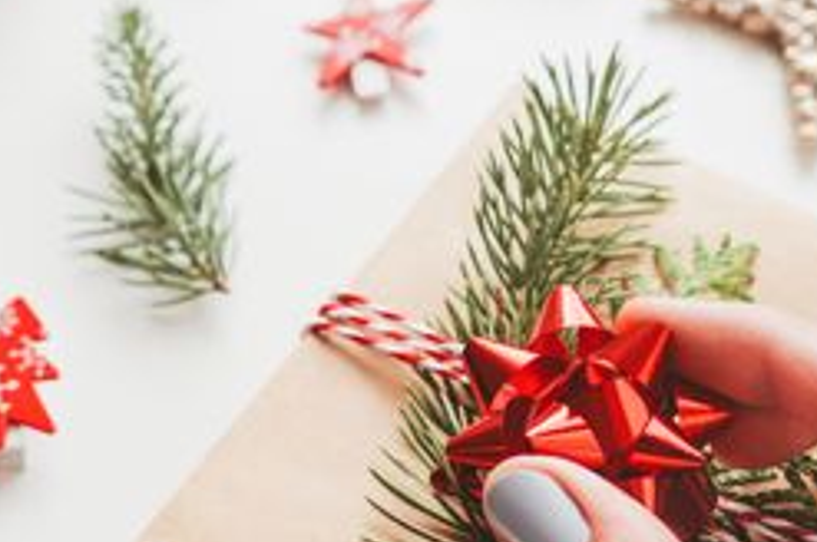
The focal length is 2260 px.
[request] Identify whichever of the red bow seen at (x=593, y=411) and the spot at (x=253, y=1) lies farther from the camera.
[reply] The spot at (x=253, y=1)
[request] What's the distance between the red bow seen at (x=593, y=411) and the spot at (x=590, y=537), in cm? No need to be exact.
[reply] ~2 cm
[request] Quick check: how far is the spot at (x=253, y=1) from the spot at (x=815, y=500), in cm? No need to be exact.
[reply] ~16 cm
[request] Tell me the distance from the camera to the spot at (x=590, y=537). Use cm. No need to be exact.
[reply] ~32 cm
[request] Depth estimate for the spot at (x=815, y=500), please. Use cm. No need to be exact.
[reply] ~35 cm
